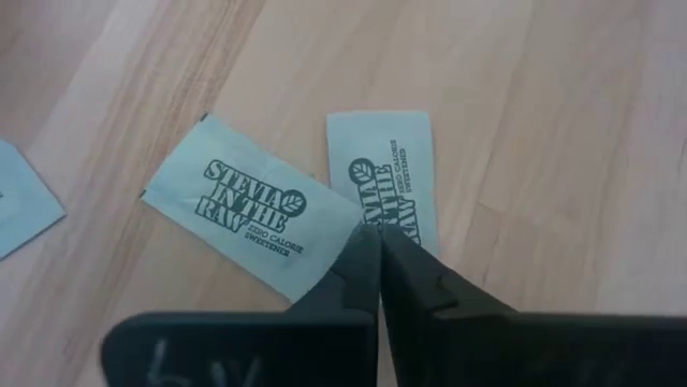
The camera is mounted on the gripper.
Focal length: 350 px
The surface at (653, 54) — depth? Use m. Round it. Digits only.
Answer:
0.10
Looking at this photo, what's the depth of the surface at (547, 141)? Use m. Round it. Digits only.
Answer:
0.10
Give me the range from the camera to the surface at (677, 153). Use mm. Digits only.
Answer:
94
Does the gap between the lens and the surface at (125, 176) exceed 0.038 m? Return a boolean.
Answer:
True
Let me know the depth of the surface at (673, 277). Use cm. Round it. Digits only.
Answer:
9
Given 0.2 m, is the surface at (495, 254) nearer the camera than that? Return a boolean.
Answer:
True
